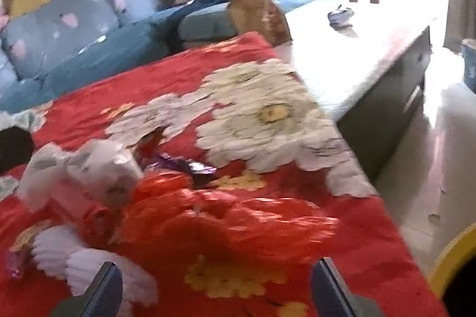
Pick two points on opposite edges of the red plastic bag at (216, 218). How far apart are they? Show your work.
Real size: about 13.8 cm
Endpoints: (123, 213), (337, 226)
Size in the image = sqrt((337 - 123)^2 + (226 - 213)^2) = 214 px
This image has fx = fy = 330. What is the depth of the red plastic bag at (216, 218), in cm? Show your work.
Depth = focal length * real size / size in the image = 330 * 13.8 / 214 = 21.3 cm
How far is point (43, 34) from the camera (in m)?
2.155
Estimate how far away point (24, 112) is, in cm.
59.8
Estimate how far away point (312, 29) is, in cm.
112.5
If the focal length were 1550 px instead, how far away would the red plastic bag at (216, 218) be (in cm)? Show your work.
Depth = focal length * real size / size in the image = 1550 * 13.8 / 214 = 100.0 cm
